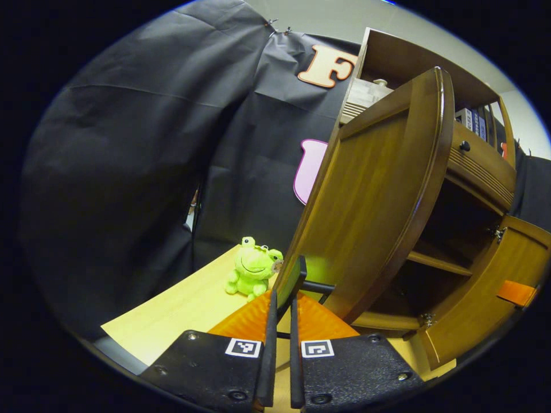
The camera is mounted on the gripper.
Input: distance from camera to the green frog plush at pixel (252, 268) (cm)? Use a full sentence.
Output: Measured from the camera, the green frog plush at pixel (252, 268) is 47.4 cm away.
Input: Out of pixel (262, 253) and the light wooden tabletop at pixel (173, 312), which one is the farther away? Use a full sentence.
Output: Comparing the light wooden tabletop at pixel (173, 312) and pixel (262, 253), the more distant object is pixel (262, 253).
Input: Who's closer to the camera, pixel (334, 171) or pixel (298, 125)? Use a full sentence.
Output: Looking at pixel (334, 171) and pixel (298, 125), the camera sits closer to pixel (334, 171).
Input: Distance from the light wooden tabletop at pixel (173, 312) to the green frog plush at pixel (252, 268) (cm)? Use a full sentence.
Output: The direct distance between the green frog plush at pixel (252, 268) and the light wooden tabletop at pixel (173, 312) works out to 26.4 cm.
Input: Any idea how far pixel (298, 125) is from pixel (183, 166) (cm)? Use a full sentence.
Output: The actual distance between pixel (298, 125) and pixel (183, 166) is close to 46.4 cm.
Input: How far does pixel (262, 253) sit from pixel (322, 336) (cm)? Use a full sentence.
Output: Pixel (262, 253) lies at a distance from pixel (322, 336) of about 44.0 cm.
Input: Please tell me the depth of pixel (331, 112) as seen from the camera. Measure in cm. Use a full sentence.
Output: Pixel (331, 112) has a depth from the camera of 62.9 cm.
